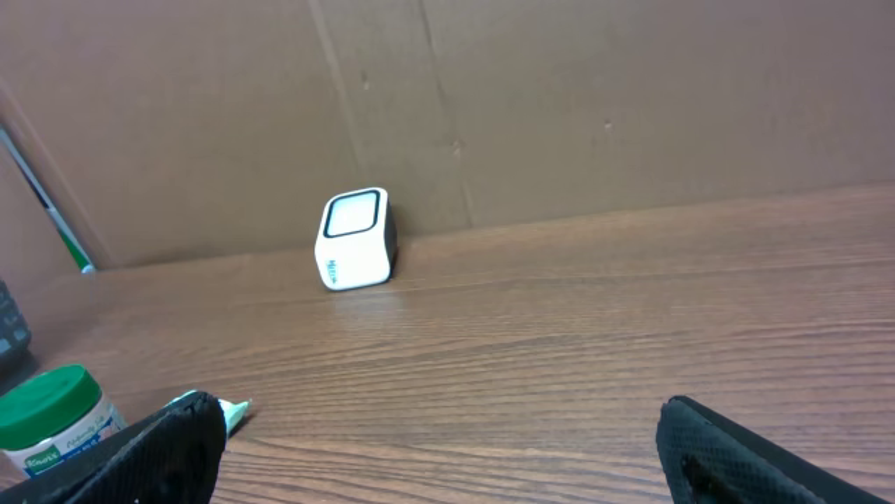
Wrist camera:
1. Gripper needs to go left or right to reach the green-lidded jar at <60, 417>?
left
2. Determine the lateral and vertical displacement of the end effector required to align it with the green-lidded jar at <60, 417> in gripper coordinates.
left by 282 millimeters, then down by 177 millimeters
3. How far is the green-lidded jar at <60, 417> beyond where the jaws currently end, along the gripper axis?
175 millimeters
